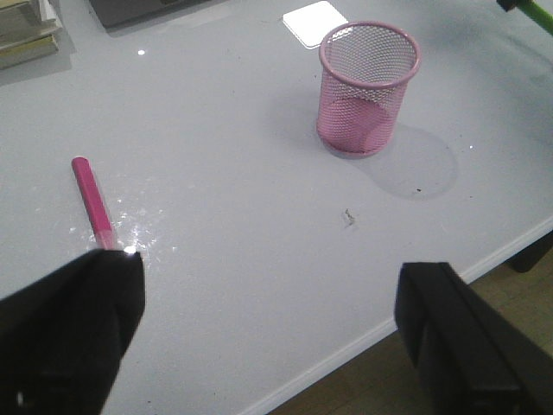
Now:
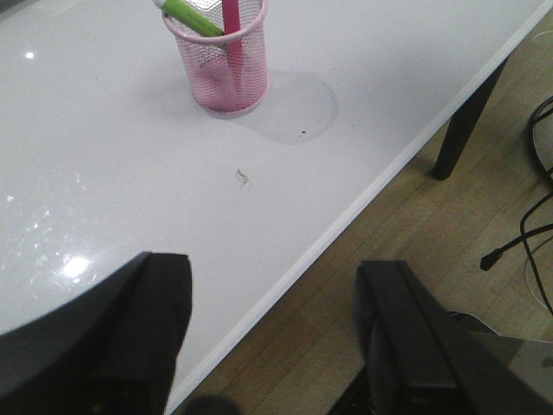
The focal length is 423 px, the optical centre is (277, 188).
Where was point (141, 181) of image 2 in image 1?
[251, 197]
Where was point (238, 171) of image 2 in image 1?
[346, 211]
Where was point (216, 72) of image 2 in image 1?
[351, 113]
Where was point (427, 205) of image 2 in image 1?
[498, 294]
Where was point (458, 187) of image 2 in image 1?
[536, 284]
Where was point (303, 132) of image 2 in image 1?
[418, 190]
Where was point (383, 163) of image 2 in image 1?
[498, 243]
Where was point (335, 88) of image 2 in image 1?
[459, 155]
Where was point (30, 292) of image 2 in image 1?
hidden
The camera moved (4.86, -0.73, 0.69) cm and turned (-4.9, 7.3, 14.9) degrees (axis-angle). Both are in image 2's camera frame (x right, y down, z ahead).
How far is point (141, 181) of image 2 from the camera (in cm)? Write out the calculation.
Same point in image 1: (251, 197)
Lens distortion: small
Without the rotation = (251, 197) rotated by (4.9, -7.3, -14.9) degrees = (195, 175)
Parallax in x = 195 - 141 = 54 px
Pixels from centre = 195 - 277 = -82 px
Depth = (focal length * move right - pixels from centre * move ahead) / parallax = (423 * 4.86 - (-82) * 0.69) / 54 = (2055.78 - (-56.58)) / 54 = 2112.36 / 54 = 39.1 cm
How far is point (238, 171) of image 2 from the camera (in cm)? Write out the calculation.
Same point in image 1: (346, 211)
Lens distortion: small
Without the rotation = (346, 211) rotated by (4.9, -7.3, -14.9) degrees = (291, 164)
Parallax in x = 291 - 238 = 53 px
Pixels from centre = 291 - 277 = 14 px
Depth = (focal length * move right - pixels from centre * move ahead) / parallax = (423 * 4.86 - 14 * 0.69) / 53 = (2055.78 - 9.66) / 53 = 2046.12 / 53 = 38.6 cm
